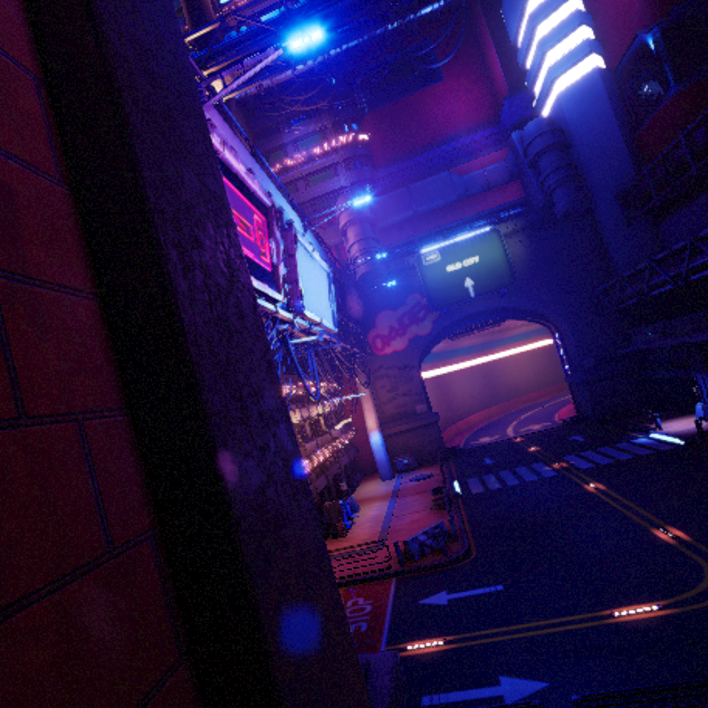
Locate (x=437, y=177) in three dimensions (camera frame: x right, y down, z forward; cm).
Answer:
(759, -1651, 4864)

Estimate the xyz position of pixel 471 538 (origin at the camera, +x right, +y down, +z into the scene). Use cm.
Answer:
(521, 838, 2277)

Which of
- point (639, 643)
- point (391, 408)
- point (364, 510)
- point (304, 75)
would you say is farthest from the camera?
point (304, 75)

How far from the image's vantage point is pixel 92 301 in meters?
1.97

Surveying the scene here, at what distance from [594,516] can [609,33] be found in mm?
37889

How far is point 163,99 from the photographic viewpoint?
8.63 ft

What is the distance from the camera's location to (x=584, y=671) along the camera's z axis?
1167 centimetres

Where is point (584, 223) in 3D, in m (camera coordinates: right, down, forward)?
(19.32, -10.93, 45.18)

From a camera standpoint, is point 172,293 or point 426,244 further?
point 426,244

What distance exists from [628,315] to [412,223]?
65.5ft

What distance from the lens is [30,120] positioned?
6.34 ft

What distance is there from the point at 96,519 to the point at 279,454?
3.99 ft

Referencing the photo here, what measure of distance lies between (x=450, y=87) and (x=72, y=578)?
214 ft

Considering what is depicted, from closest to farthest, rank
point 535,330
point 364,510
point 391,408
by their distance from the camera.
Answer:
point 364,510
point 391,408
point 535,330

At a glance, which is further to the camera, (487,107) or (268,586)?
(487,107)

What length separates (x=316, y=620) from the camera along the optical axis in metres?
2.51

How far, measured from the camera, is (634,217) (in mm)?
41074

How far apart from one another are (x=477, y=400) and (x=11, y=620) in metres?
72.5

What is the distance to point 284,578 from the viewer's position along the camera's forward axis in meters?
2.26

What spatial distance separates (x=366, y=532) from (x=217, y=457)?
89.7ft

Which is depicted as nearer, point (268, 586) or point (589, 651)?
point (268, 586)

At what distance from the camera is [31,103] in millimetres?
1977

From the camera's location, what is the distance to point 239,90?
81.9 ft
